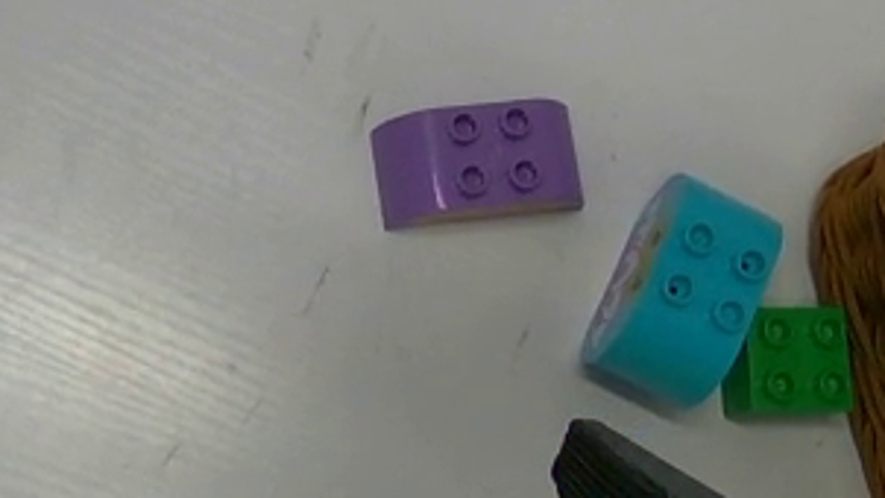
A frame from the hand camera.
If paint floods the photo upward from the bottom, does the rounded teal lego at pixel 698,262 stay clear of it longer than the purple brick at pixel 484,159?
no

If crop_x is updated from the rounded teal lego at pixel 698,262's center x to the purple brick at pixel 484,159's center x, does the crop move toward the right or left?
left

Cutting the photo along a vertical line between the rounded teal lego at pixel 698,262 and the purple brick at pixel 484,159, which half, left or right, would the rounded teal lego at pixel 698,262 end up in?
right

